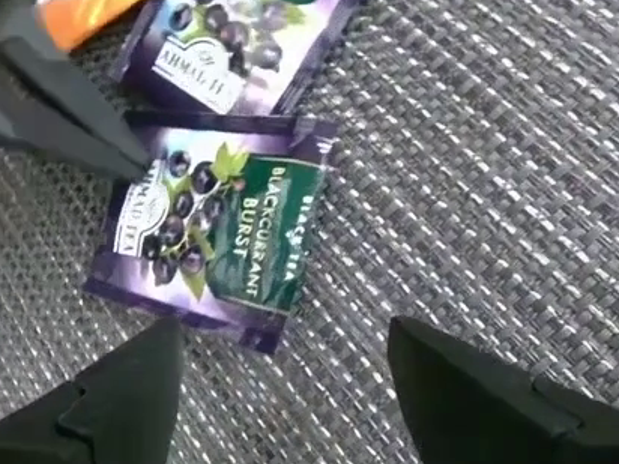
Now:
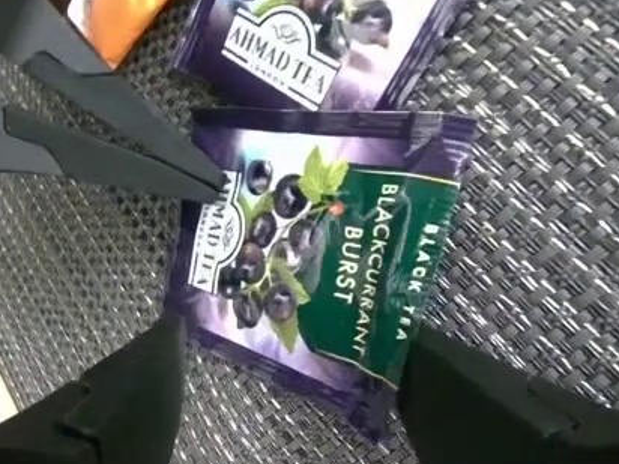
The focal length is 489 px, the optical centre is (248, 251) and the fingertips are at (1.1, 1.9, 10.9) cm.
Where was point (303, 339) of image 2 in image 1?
[209, 288]
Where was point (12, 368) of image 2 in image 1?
out of view
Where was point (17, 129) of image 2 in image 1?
out of view
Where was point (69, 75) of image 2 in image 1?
[38, 60]
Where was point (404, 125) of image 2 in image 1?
[289, 126]
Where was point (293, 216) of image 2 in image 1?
[207, 192]
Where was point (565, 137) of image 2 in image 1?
[400, 130]
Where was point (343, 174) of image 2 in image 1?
[244, 161]
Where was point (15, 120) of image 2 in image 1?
out of view
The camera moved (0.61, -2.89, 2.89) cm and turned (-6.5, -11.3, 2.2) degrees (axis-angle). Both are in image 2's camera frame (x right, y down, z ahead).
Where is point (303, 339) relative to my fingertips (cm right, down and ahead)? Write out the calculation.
Match in image 1: (209, 288)
Lens distortion: small
With the camera's turn undone = (209, 288) rotated by (6.5, 11.3, -2.2) degrees = (306, 232)
Parallax in y = 232 - 339 = -107 px
Pixels from centre = 232 - 251 = -19 px
Depth = (focal length × move down - pixels from centre × move ahead) / parallax = (489 × (-2.89) - (-19) × 2.89) / (-107) = (-1413.21 - (-54.91)) / (-107) = -1358.3 / (-107) = 12.7 cm
Right of the camera = (x - centre x) × depth / focal length = (303 - 248) × 12.7 / 489 = 1.4 cm
Down from the camera = (y - centre y) × depth / focal length = (339 - 251) × 12.7 / 489 = 2.3 cm
From the fingertips = (right, down, depth) - fingertips = (1.4, 2.3, 12.7) - (1.1, 1.9, 10.9) = (0.3, 0.4, 1.8) cm
If I closed now, would that point be between the fingertips? no
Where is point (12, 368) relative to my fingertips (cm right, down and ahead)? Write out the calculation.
Match in image 1: out of view, so can't triangulate
Estimated depth ≈ 20.3 cm
Right of the camera = (x - centre x) × depth / focal length = (12 - 248) × 20.3 / 489 = -9.8 cm
Down from the camera = (y - centre y) × depth / focal length = (368 - 251) × 20.3 / 489 = 4.9 cm
From the fingertips = (right, down, depth) - fingertips = (-9.8, 4.9, 20.3) - (1.1, 1.9, 10.9) = (-10.9, 3.0, 9.4) cm
If I closed now, would that point be between the fingertips? no
